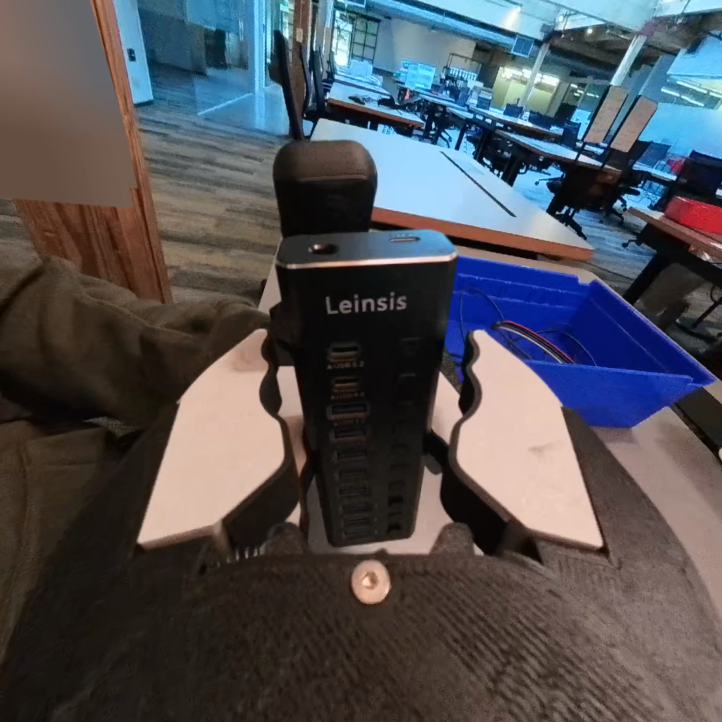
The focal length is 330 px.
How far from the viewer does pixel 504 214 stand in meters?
0.891

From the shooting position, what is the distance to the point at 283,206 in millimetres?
145

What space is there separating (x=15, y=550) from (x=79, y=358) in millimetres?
123

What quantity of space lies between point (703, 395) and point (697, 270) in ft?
5.476

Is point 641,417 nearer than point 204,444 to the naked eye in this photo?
No

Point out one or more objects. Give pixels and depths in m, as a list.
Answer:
- blue bin (616,387): 0.334 m
- hub (366,383): 0.114 m

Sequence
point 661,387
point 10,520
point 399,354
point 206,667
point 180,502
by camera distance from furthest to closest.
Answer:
point 661,387 > point 10,520 > point 399,354 > point 180,502 > point 206,667

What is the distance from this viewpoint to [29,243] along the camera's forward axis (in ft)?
5.369

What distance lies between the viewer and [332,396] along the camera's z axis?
0.116 meters

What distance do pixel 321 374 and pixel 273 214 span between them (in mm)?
2719

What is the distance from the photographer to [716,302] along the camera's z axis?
2.264 meters

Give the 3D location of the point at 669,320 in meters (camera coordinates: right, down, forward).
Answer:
(2.181, -0.295, 2.263)

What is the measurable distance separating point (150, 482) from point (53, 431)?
0.256m

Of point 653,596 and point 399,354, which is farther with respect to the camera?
point 399,354

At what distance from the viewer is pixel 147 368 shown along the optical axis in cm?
26.2

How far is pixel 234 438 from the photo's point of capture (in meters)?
0.080

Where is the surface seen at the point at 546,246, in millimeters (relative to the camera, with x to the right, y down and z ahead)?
(457, -283, 789)

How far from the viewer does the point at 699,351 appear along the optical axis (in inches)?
86.67
